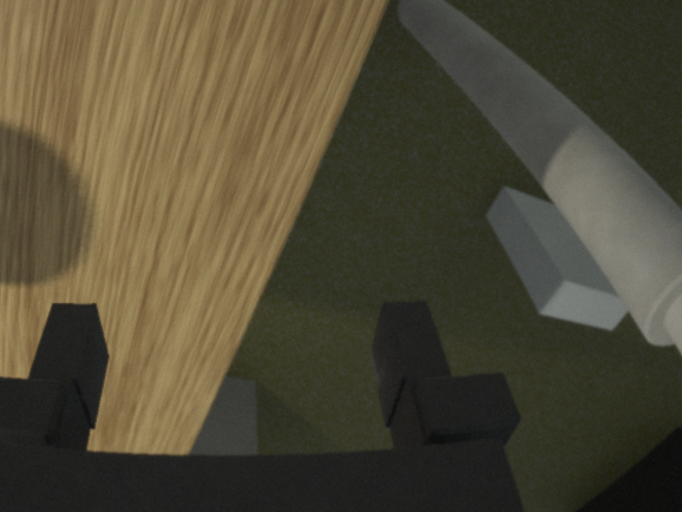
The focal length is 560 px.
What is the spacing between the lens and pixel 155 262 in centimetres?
30.9

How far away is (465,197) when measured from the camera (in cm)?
131.7

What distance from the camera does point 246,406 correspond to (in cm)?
154.9

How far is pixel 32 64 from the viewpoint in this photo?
0.22 m

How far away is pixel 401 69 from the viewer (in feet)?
3.58

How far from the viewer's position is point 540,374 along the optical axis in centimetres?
183.6

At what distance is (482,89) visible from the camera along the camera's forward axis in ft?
2.20

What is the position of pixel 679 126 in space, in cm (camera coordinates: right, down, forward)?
(91.5, -32.1, 127.6)

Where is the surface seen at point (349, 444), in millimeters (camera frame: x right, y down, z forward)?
(44, 680, 1941)

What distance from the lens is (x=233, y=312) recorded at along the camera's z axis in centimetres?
34.1

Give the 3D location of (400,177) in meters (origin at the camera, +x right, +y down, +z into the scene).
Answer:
(0.137, -0.176, 1.256)

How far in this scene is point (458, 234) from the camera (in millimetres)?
1387
